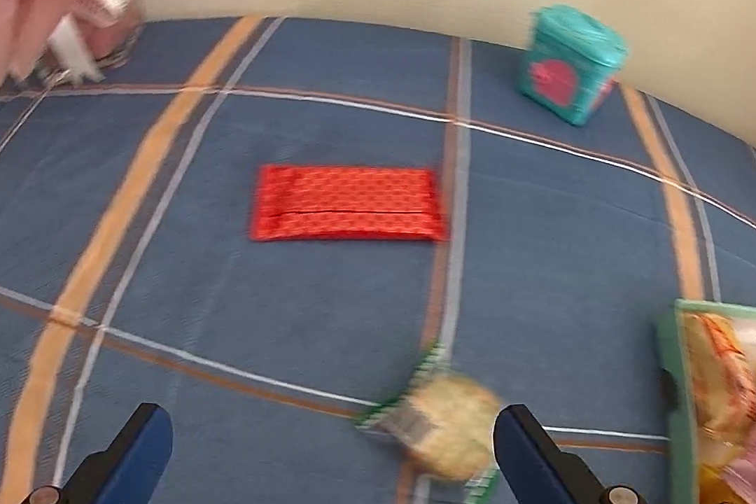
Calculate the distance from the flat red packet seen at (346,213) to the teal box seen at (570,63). 0.24 meters.
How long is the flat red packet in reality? 0.12 meters.
